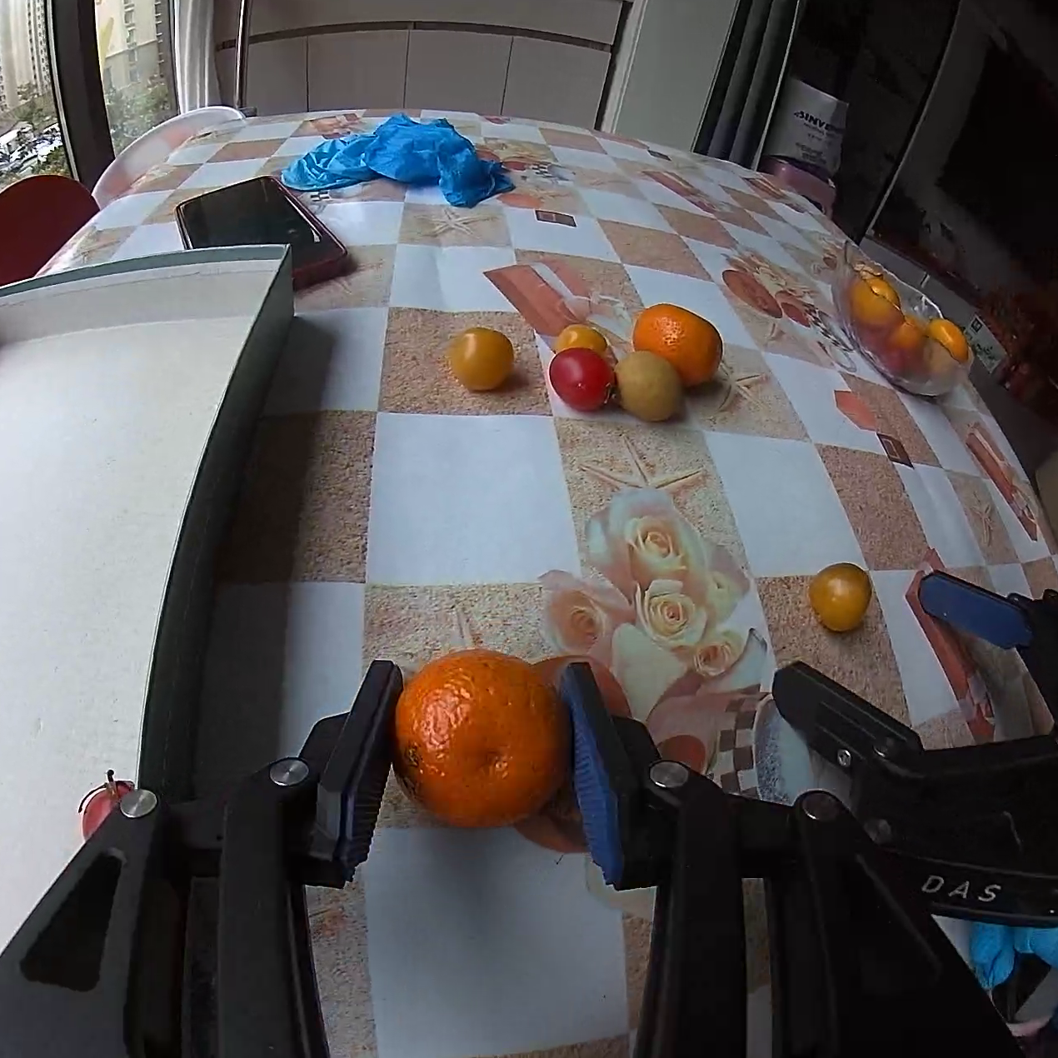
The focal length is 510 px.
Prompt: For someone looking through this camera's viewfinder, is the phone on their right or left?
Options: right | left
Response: left

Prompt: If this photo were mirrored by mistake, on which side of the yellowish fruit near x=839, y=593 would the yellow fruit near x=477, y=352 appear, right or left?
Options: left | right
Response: right

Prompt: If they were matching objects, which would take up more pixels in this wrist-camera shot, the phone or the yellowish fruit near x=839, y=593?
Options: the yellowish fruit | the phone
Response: the yellowish fruit

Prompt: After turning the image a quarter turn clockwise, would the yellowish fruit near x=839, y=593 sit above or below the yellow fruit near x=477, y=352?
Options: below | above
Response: below

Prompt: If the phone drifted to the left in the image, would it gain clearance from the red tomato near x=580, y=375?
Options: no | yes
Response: yes

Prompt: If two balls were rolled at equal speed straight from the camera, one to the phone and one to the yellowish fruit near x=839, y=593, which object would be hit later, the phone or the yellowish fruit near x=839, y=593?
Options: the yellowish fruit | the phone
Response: the phone

